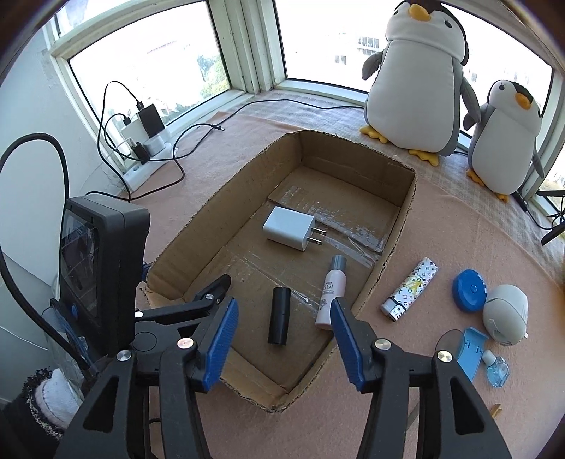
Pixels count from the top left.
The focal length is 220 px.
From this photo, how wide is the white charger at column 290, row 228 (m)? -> 0.038 m or so.
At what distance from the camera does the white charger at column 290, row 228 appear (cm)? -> I'd estimate 22.2 cm.
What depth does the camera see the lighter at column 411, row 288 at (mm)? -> Close to 188 mm.
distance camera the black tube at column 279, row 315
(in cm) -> That's 18.7 cm.
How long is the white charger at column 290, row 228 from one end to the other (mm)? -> Probably 64 mm.
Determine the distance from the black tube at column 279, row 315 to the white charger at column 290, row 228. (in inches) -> Estimated: 3.4 in.
